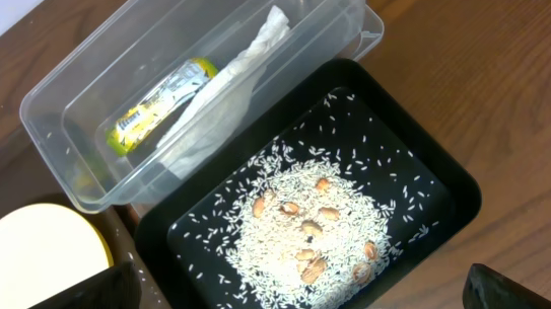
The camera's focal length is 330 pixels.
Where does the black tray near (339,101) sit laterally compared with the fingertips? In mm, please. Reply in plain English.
The side-to-side move that centers the gripper on the black tray is 41 mm right.

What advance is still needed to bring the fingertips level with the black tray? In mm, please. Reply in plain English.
Along the tool axis, the black tray sits beyond the tool tip by 264 mm.

